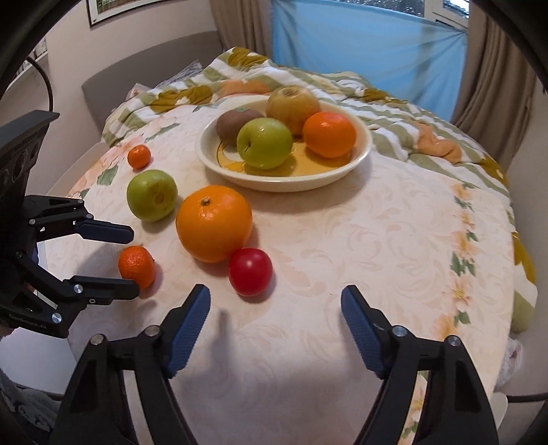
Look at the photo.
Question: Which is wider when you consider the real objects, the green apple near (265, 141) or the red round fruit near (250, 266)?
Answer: The green apple.

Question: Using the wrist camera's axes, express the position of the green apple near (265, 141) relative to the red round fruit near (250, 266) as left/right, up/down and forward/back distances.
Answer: Right 0.8 cm, then up 10.3 cm, then forward 4.2 cm.

